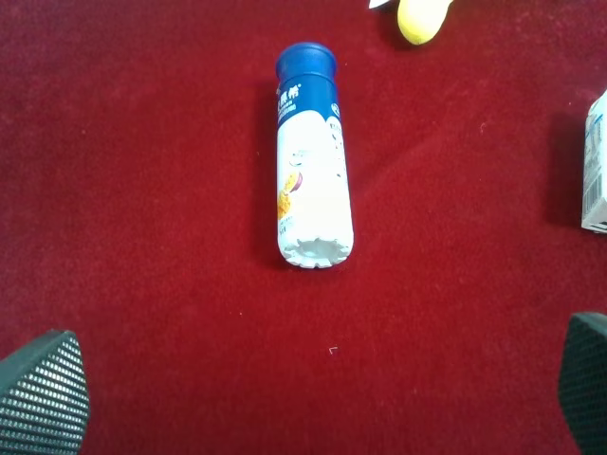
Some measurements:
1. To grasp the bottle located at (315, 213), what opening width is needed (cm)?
4.6 cm.
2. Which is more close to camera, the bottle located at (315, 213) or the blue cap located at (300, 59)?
The bottle.
